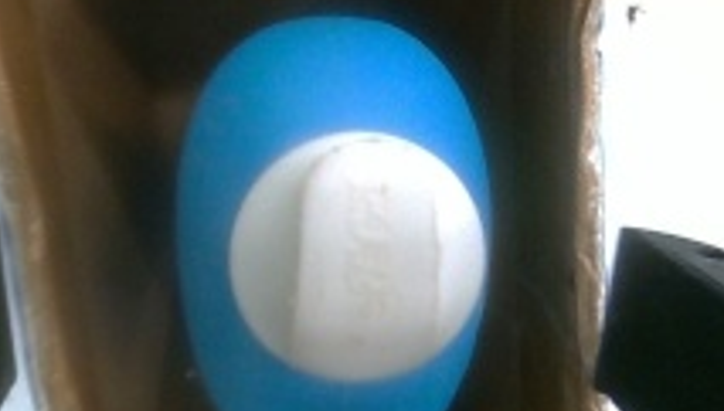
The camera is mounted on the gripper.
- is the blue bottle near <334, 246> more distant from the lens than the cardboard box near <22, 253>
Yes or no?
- No.
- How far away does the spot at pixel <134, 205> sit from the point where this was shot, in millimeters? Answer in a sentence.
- Relative to the camera, the spot at pixel <134, 205> sits at a depth of 207 millimeters.
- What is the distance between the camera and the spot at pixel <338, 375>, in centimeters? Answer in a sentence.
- The range from the camera to the spot at pixel <338, 375> is 9.6 centimeters.
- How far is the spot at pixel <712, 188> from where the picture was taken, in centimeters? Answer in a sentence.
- The distance from the camera to the spot at pixel <712, 188> is 30.5 centimeters.
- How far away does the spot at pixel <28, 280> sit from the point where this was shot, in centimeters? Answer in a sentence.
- The spot at pixel <28, 280> appears at a camera distance of 12.1 centimeters.
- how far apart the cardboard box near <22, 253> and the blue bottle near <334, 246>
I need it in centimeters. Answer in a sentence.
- The Euclidean distance from the cardboard box near <22, 253> to the blue bottle near <334, 246> measures 6.3 centimeters.
